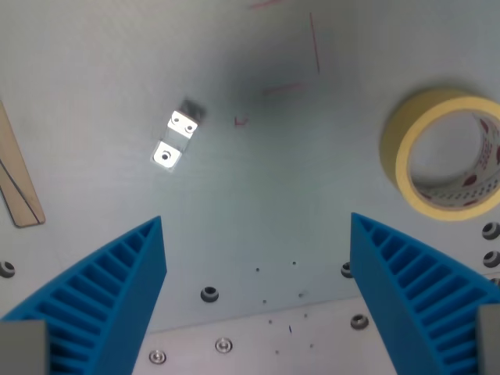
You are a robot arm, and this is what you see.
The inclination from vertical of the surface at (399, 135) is 0°.
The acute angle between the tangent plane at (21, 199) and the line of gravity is 88°.
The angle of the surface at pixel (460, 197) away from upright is 0°.
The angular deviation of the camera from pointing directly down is 20°.
